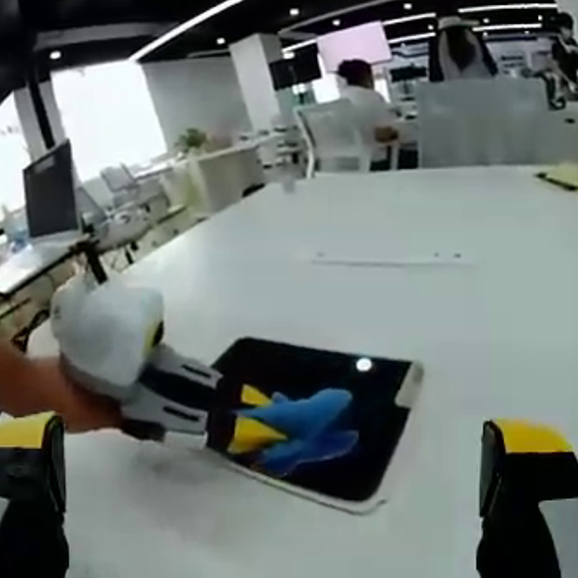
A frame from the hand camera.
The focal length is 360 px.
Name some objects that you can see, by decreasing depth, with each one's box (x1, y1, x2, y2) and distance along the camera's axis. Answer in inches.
- green potted plant: [176, 128, 209, 155]; 168.3 in
- white office chair: [100, 164, 140, 207]; 155.5 in
- white office chair: [295, 100, 374, 176]; 88.1 in
- white office chair: [416, 78, 552, 167]; 34.5 in
- black computer monitor: [24, 141, 79, 238]; 33.4 in
- blue cloth: [240, 388, 359, 476]; 10.4 in

